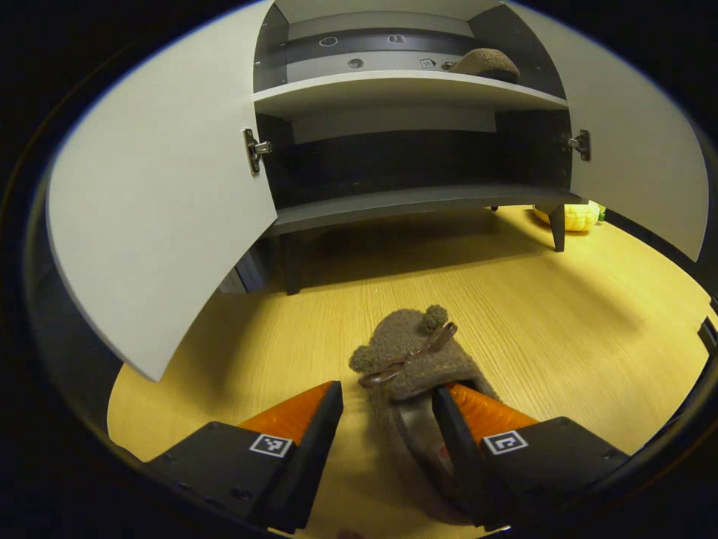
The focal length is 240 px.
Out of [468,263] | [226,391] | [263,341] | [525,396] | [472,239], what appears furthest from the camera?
[472,239]

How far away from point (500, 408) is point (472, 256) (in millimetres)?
315

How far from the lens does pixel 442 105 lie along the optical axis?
1.285 ft

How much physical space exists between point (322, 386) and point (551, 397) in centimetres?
20.1

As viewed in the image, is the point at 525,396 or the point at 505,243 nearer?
the point at 525,396

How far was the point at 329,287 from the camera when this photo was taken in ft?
1.16

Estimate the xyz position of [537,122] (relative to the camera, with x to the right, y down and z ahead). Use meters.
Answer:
(0.318, -0.317, 0.263)

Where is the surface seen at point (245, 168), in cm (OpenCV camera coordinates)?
(-12.1, -11.7, 20.9)

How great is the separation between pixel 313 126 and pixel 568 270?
0.60 metres

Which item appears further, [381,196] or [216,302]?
[216,302]

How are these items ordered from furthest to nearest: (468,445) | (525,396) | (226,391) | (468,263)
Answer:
(468,263), (226,391), (525,396), (468,445)

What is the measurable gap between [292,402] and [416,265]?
0.980ft

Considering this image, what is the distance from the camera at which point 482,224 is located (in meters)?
0.46

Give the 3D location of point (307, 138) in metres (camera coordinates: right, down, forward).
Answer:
(-0.126, -0.334, 0.455)

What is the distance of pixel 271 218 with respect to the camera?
10.59 inches

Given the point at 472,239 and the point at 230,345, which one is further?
the point at 472,239

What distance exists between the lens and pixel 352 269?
0.39 metres

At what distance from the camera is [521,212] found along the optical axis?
1.607 ft

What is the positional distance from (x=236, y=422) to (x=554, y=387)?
312 mm

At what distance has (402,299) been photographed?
0.30 meters

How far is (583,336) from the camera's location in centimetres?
17.1

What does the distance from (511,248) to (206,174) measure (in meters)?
0.44

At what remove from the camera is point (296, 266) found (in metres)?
0.35
